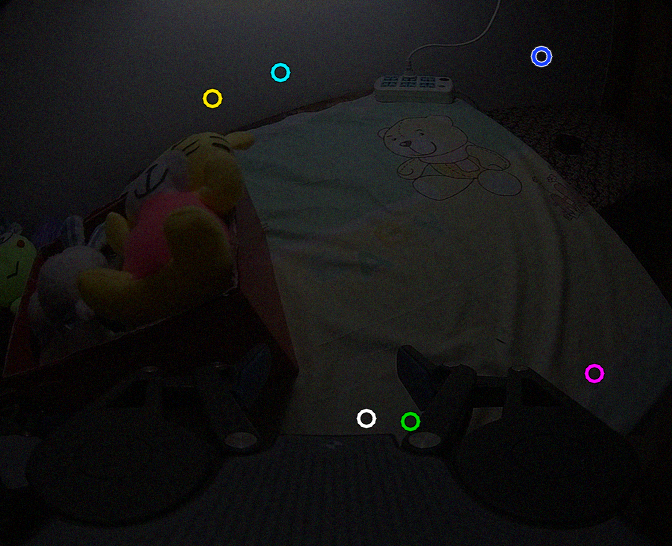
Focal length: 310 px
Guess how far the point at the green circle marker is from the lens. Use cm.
around 22.8 cm
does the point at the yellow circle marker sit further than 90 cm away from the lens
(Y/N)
N
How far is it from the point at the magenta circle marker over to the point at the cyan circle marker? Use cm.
around 73.6 cm
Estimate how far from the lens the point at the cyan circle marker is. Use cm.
around 57.2 cm
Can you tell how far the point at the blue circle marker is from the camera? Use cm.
around 64.7 cm
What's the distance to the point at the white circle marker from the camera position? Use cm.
around 23.6 cm
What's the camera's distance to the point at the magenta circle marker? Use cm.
around 20.9 cm
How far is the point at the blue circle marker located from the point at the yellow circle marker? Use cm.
around 96.9 cm
